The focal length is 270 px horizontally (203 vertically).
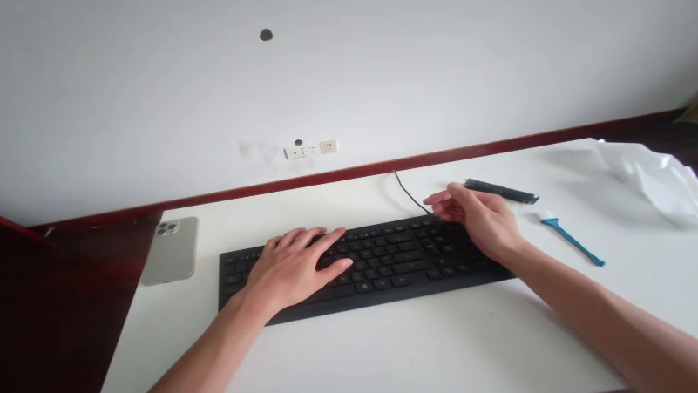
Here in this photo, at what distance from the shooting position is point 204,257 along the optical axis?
408 millimetres

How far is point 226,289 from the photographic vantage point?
346 mm

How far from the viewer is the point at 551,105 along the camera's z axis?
1.572 meters

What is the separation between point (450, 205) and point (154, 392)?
1.443ft

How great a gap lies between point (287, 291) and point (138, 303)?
0.250 meters

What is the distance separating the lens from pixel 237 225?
0.464 m

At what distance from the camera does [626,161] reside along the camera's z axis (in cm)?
52.8

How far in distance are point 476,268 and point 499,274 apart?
0.029m

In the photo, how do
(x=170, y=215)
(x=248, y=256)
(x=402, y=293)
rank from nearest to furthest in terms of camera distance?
(x=402, y=293)
(x=248, y=256)
(x=170, y=215)

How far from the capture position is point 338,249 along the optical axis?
393mm

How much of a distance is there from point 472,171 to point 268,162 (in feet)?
3.376

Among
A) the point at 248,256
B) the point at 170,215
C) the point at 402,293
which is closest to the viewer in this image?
the point at 402,293

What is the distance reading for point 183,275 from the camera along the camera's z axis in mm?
385

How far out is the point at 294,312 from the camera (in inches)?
12.88

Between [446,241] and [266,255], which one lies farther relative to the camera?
[446,241]

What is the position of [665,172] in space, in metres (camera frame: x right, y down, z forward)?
(0.483, -0.046, 0.495)

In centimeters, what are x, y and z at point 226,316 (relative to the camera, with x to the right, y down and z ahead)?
(-13.7, 17.8, 27.7)

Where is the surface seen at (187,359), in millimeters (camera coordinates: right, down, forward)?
(-165, 220, 244)

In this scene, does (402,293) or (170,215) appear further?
(170,215)

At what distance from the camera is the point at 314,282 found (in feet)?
1.083

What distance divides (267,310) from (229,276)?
109 mm

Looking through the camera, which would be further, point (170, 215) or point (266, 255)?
point (170, 215)

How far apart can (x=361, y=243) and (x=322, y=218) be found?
0.362 ft
